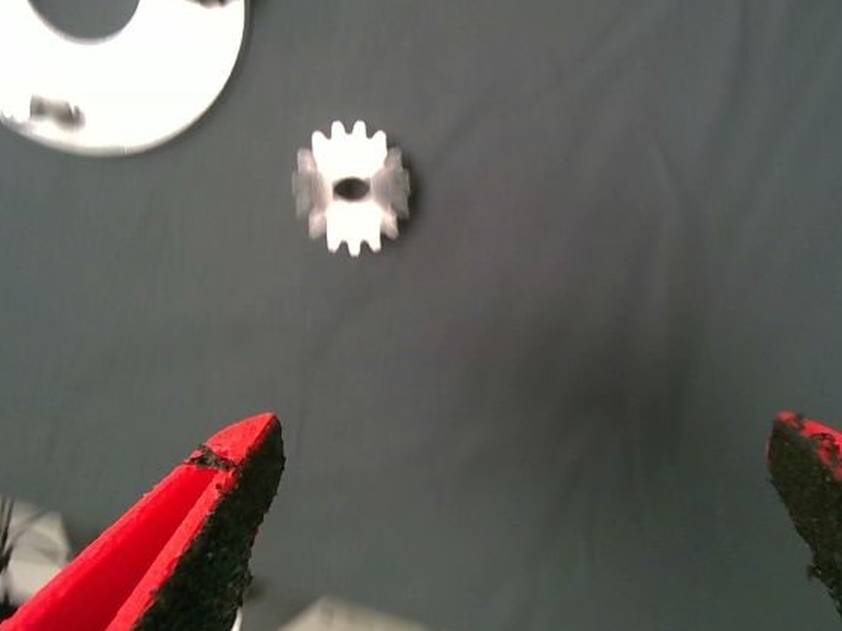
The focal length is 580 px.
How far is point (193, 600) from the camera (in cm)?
6.9
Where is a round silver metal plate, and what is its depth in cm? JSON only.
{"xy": [118, 94], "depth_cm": 25.6}
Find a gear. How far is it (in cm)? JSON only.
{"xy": [353, 187], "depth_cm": 26.6}
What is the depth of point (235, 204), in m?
0.277
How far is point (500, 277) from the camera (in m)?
0.293
